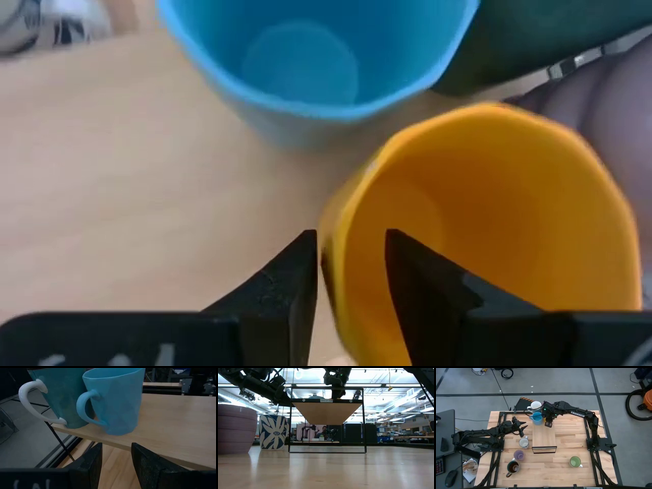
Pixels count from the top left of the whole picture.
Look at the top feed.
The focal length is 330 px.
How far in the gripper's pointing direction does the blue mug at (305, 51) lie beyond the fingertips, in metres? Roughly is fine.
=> 0.10 m
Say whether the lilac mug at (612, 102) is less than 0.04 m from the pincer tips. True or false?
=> False
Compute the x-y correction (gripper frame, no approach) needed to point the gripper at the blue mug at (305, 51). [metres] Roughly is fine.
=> Left by 0.02 m, then up by 0.06 m
